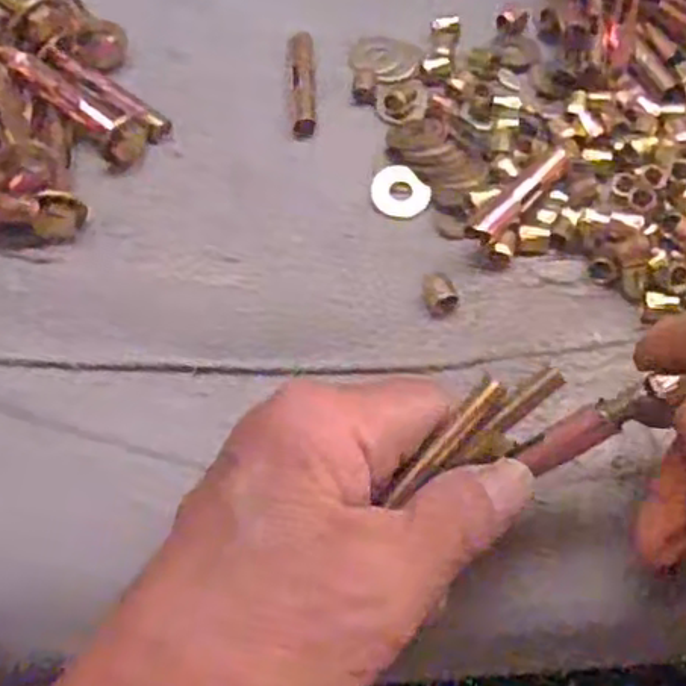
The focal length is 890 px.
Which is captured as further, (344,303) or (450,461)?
(344,303)

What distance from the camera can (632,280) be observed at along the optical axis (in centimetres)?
28.1

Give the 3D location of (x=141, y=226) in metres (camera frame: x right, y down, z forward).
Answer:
(-0.070, -0.041, 0.312)

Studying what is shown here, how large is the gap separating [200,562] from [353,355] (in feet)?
0.33

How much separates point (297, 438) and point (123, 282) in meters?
0.12

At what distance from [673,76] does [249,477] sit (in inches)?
9.06

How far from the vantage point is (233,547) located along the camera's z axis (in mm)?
196

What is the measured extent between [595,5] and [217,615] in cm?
26.7

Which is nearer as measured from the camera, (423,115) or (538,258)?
(538,258)

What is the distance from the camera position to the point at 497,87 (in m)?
0.33

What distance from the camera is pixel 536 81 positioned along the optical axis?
0.33m

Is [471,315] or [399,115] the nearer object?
[471,315]

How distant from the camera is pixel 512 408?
0.758 ft

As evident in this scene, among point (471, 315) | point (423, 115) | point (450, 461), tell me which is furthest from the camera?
point (423, 115)

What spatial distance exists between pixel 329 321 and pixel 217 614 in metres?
0.12

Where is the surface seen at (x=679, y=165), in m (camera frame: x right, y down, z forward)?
(0.115, -0.060, 0.292)

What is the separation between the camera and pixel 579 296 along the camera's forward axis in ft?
0.92

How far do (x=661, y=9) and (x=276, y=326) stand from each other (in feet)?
0.65

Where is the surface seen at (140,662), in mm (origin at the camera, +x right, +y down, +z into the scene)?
(-41, 65, 194)

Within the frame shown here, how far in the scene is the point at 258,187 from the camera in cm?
32.0

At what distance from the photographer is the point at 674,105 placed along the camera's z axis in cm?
31.6

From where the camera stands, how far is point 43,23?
0.33 m

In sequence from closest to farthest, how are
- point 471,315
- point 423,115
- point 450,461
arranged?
point 450,461 → point 471,315 → point 423,115
